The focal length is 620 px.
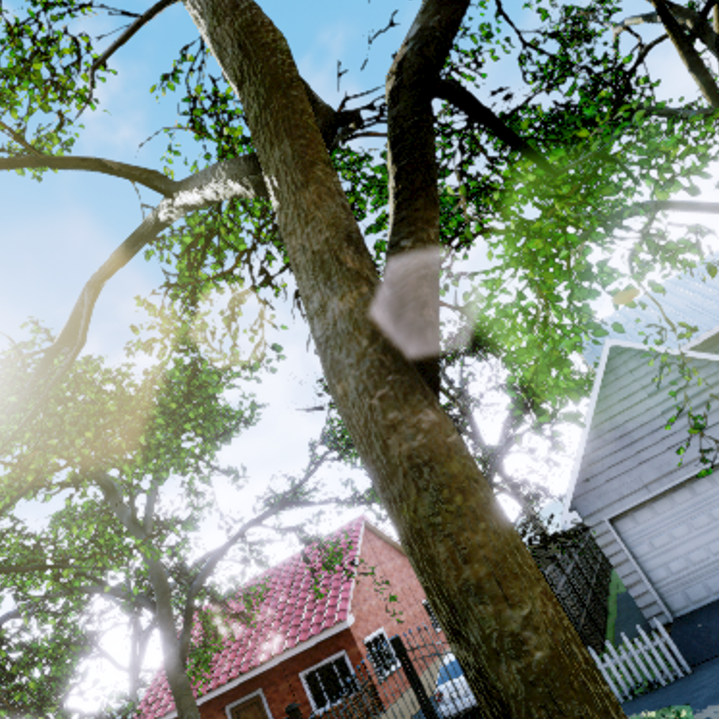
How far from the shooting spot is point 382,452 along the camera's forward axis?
2.64 metres

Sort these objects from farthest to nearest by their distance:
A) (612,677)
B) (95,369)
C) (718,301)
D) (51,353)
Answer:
(718,301) → (612,677) → (95,369) → (51,353)

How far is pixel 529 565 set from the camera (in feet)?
8.28

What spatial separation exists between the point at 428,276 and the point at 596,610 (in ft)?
71.5

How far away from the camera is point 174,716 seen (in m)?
23.2

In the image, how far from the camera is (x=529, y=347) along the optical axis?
20.7 ft

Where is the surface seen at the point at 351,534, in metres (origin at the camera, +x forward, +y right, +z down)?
(26.21, -0.43, 7.17)

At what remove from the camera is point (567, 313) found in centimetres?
639

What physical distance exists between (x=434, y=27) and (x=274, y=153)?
3.66 feet

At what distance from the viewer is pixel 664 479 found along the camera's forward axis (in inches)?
618

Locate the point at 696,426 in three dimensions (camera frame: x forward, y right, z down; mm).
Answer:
(7364, 3787, 728)

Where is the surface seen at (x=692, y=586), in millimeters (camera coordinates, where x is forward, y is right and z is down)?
(15305, 7635, 5181)

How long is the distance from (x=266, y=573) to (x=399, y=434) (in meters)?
27.9

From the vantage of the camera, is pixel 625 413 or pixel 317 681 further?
pixel 317 681

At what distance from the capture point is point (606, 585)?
27176 millimetres

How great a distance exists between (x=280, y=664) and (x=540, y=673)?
22735 millimetres

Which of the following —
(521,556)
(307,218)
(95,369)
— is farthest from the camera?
(95,369)

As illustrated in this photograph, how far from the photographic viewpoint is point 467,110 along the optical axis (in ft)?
14.0

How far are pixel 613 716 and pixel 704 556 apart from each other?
15.1m

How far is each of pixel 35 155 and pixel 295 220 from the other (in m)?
3.18

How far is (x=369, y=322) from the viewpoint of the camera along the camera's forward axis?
2.79m

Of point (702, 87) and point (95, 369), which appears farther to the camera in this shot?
point (702, 87)

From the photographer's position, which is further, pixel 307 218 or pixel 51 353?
pixel 51 353
